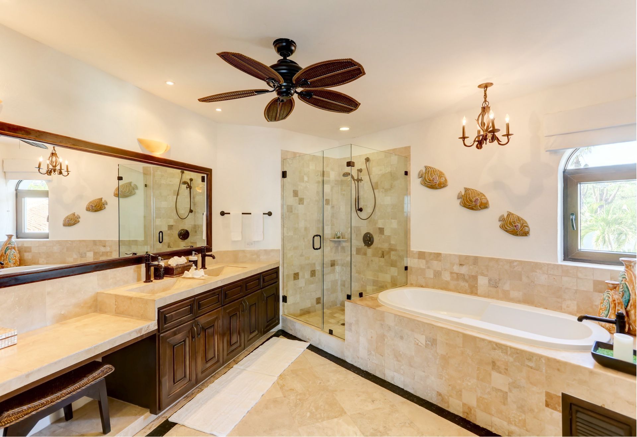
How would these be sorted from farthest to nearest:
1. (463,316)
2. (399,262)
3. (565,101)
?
(399,262), (463,316), (565,101)

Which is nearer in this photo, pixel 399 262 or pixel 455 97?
pixel 455 97

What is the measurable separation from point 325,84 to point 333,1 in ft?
1.30

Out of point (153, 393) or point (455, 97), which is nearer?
point (153, 393)

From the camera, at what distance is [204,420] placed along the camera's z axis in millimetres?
2043

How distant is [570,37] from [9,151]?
3.61 metres

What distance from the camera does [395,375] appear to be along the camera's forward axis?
8.11 feet

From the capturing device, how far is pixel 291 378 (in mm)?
2586

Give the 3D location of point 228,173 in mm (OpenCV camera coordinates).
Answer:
(-1132, -565, 3482)

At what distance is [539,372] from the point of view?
1.76 metres

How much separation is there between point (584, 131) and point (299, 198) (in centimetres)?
289

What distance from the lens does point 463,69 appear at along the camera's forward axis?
2.16 m

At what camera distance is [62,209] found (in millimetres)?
1984

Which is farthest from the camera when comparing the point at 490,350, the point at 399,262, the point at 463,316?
the point at 399,262

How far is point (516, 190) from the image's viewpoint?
270 cm

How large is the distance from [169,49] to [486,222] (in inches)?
125

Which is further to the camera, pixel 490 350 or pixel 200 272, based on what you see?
pixel 200 272

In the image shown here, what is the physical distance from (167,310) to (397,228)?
2.61m

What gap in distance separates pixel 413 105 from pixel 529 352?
234 cm

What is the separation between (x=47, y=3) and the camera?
4.85 feet

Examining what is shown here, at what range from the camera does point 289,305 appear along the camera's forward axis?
146 inches

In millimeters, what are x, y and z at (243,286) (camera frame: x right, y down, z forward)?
(-792, 718, 2934)

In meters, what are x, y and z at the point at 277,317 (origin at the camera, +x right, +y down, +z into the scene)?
(-0.53, 1.29, 3.59)
